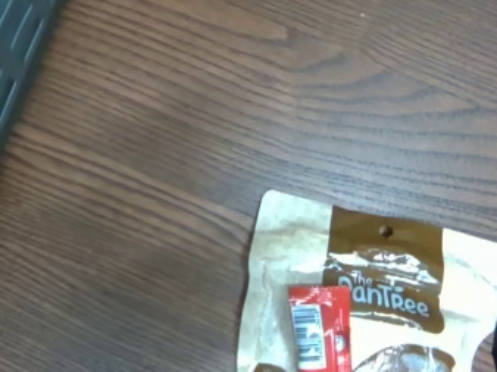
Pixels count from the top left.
Of the two candidates, the red stick pack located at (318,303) and the snack bag located at (424,274), the one nearest the TCP is the red stick pack.
